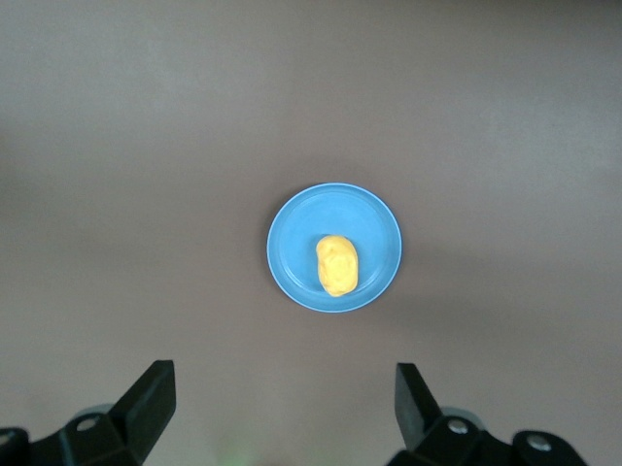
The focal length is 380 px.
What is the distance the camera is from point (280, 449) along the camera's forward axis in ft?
2.15

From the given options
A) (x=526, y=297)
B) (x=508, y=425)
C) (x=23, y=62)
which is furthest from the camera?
(x=508, y=425)

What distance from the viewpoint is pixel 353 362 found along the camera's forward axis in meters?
0.62

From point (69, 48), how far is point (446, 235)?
0.59 metres

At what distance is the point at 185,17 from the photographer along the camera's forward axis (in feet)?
1.63

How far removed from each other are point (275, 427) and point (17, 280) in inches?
18.80

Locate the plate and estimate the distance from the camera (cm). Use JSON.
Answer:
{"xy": [330, 206], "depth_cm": 55.3}

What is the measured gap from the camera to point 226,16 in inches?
19.56

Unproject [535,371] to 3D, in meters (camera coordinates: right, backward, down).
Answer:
(0.368, -0.620, 0.228)

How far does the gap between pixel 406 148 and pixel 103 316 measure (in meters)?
0.54

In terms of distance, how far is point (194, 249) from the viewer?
1.872ft

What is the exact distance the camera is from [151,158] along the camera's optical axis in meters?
0.54

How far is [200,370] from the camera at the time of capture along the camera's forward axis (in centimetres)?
61.9

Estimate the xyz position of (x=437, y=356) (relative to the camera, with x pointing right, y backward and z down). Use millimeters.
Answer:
(204, -614, 201)

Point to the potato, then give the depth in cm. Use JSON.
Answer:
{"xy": [335, 264], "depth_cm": 53.1}

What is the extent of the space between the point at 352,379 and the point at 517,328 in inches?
11.03

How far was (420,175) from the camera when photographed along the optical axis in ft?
1.80

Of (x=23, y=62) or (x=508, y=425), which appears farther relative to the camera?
(x=508, y=425)

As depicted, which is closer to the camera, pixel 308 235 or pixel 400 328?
pixel 308 235
